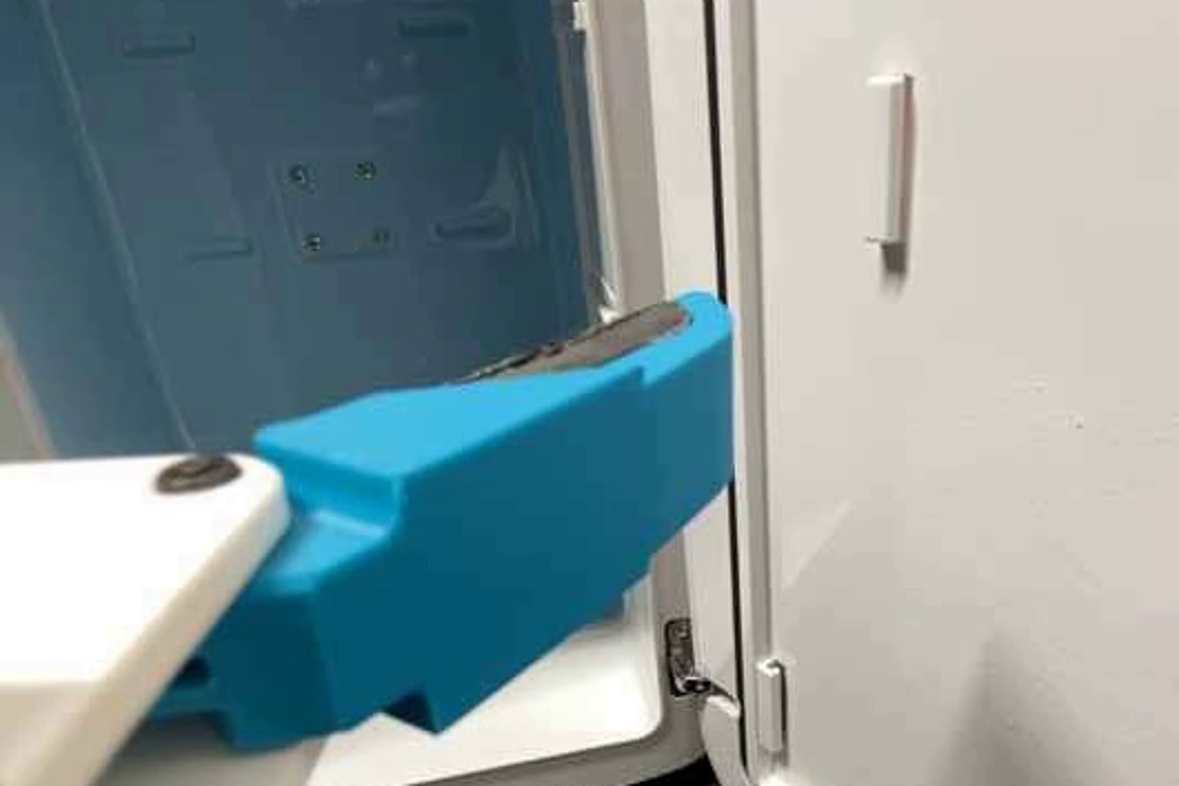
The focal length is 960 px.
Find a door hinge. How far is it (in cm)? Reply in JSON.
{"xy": [689, 682], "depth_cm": 35.8}
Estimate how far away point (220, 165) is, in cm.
44.9
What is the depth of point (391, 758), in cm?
37.5
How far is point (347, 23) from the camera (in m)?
0.44
